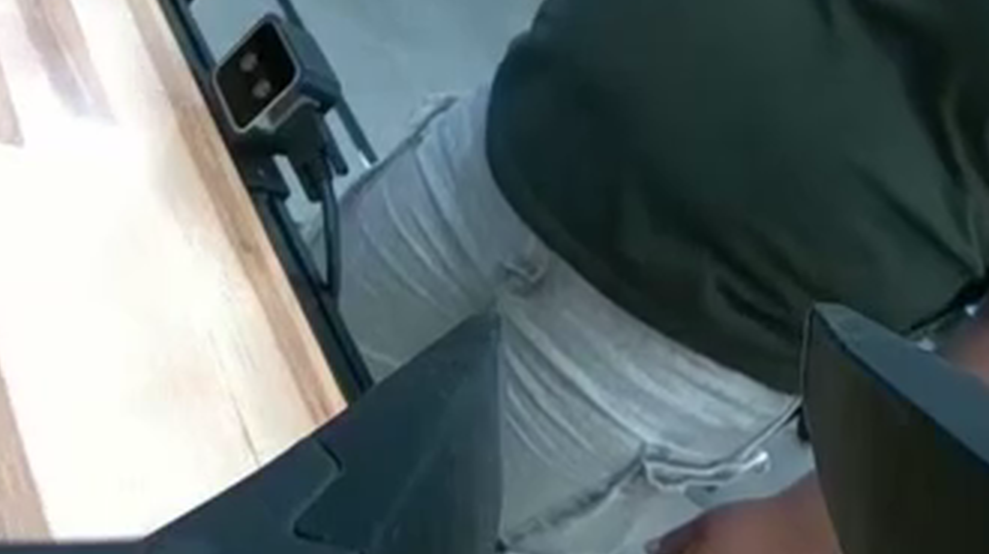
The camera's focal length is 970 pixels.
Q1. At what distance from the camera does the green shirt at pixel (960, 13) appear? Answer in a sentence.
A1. From the look of it, the green shirt is 483 mm from the camera.

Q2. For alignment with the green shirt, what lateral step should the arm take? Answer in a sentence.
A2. Compared with the fingertips, the green shirt sits off to the side by 188 mm to the right.

